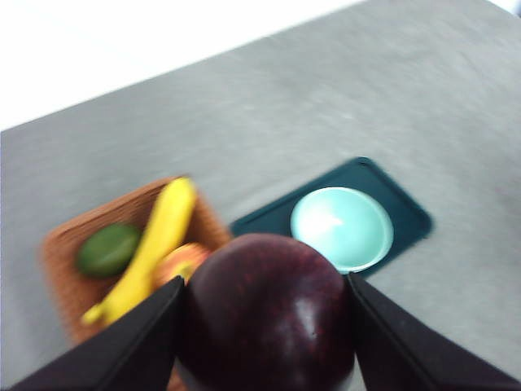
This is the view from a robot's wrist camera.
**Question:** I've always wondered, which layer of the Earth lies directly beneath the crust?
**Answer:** The mantle

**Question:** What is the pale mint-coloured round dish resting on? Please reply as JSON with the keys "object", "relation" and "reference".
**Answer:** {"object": "pale mint round dish", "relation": "on", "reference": "dark teal tray"}

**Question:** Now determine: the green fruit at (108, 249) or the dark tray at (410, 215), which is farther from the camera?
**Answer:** dark tray

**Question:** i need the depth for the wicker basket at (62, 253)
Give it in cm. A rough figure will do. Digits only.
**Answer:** 44

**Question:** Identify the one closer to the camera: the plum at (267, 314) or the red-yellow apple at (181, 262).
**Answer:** plum

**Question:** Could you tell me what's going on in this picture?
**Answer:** A gripper holds a dark, rounded object above a grey table with a brown container of fruit and a pale round dish on a dark tray.

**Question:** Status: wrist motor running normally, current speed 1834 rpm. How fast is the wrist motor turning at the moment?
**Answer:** The wrist motor is turning at 1834 rpm.

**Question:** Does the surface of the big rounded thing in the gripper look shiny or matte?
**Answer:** Smooth and shiny

